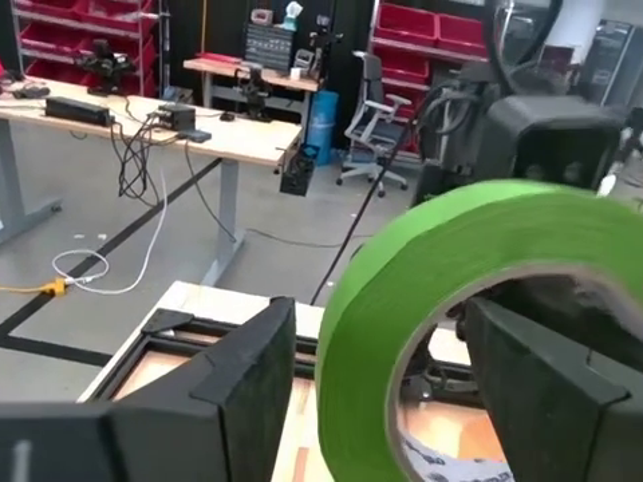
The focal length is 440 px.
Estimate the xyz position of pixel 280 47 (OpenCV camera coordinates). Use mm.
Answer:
(-352, -1692, 3821)

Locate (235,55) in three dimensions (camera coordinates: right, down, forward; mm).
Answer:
(-815, -1762, 4174)

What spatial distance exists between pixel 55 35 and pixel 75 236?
8.330ft

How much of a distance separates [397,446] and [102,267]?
8.255 ft

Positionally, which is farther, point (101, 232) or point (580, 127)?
point (101, 232)

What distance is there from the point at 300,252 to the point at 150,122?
3.890 feet

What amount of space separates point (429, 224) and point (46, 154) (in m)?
4.141

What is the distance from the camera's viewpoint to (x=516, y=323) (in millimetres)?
84

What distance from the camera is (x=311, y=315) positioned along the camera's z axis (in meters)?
0.776

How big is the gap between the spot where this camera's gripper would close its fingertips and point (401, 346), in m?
0.008

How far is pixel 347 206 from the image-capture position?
11.632 ft

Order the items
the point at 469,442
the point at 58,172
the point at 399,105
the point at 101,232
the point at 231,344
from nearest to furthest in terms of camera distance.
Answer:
the point at 231,344, the point at 469,442, the point at 101,232, the point at 58,172, the point at 399,105

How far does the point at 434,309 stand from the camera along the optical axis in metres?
0.107

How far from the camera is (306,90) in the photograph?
12.224ft

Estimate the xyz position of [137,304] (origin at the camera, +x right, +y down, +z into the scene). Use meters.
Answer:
(-0.870, 0.302, 2.097)

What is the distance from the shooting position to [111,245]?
2527 millimetres

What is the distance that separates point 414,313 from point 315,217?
3.154m

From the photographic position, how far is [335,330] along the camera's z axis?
10.8cm

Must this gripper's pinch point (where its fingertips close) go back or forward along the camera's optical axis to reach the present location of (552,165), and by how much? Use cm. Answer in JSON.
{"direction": "forward", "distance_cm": 7.3}

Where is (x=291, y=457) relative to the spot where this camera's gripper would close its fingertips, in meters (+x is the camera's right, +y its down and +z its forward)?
(-0.052, 0.243, 0.418)

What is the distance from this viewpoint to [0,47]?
4.148 metres

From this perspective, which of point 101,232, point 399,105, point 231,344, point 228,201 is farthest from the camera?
point 399,105

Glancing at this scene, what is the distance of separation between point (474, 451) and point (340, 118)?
3.846m

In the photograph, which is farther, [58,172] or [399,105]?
[399,105]

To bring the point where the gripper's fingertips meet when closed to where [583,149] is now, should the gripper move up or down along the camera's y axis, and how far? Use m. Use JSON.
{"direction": "up", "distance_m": 0.059}

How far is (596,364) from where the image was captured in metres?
0.066

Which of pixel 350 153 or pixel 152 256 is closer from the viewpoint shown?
pixel 152 256
